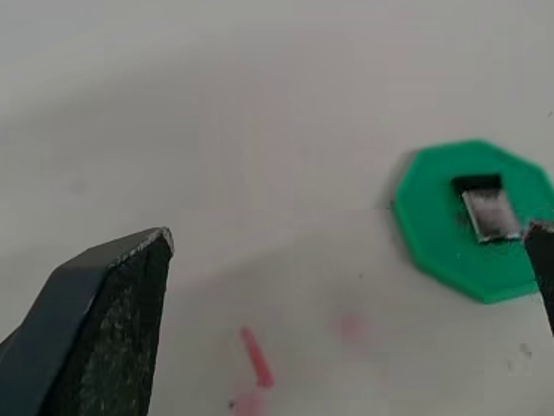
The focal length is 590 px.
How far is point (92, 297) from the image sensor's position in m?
0.070

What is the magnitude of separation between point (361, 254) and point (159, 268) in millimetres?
70

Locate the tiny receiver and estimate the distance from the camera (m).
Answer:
[490, 210], 0.157 m

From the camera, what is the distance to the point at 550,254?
0.297 ft

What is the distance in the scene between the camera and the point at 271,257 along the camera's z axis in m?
0.151

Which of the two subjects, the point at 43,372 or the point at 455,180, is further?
the point at 455,180

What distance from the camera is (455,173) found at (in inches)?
6.57

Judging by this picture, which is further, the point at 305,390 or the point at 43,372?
the point at 305,390

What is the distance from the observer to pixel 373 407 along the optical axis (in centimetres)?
13.1

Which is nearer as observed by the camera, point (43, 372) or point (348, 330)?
point (43, 372)

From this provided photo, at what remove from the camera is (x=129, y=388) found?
79mm

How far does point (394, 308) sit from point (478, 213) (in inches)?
1.43

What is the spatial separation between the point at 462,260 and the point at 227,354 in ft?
0.210

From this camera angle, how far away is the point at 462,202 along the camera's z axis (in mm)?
160

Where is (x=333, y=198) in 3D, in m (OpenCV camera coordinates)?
(0.016, -0.003, 0.162)

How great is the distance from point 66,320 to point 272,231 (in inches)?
3.59

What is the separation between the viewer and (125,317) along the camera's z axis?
0.080 meters

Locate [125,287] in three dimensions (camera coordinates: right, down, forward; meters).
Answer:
(-0.020, 0.011, 0.081)
